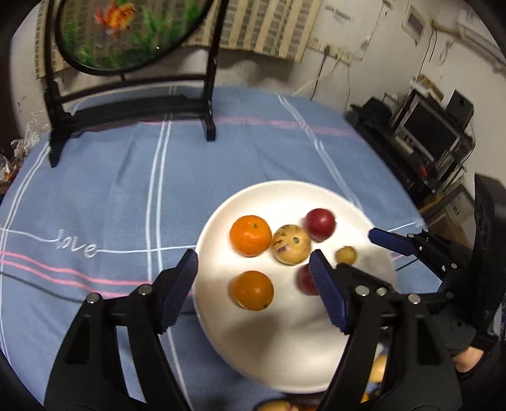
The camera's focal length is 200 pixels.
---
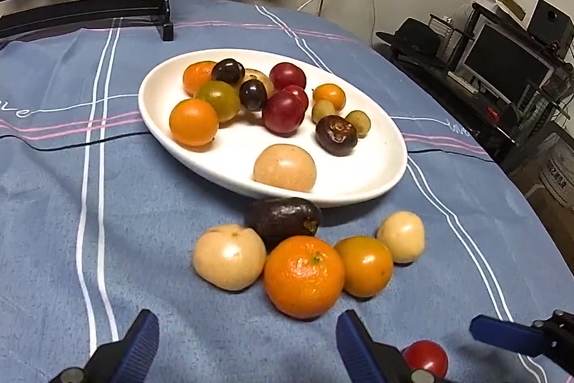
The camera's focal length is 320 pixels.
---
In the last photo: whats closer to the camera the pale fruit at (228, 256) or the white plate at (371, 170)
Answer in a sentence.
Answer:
Pretty sure it's the pale fruit.
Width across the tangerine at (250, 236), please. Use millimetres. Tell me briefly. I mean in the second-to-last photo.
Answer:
Maybe 44 mm.
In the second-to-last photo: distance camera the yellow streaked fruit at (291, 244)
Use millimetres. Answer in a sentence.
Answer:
The depth is 198 mm.
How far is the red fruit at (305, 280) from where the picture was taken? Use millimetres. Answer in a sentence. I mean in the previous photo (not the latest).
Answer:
That's 184 mm.
